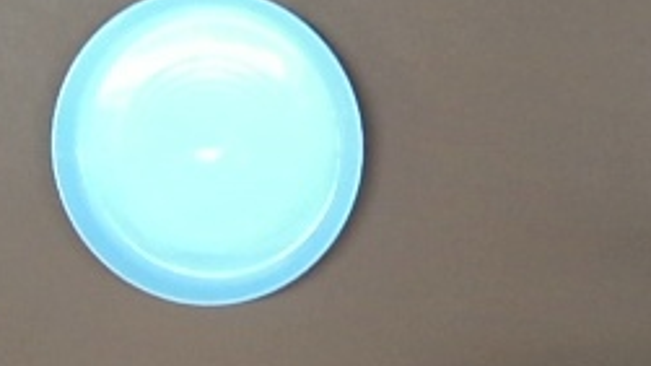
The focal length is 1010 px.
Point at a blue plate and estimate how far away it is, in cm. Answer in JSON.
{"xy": [208, 118], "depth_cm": 59.9}
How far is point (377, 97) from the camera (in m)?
0.595
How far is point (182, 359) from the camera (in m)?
0.630
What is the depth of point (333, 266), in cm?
61.3
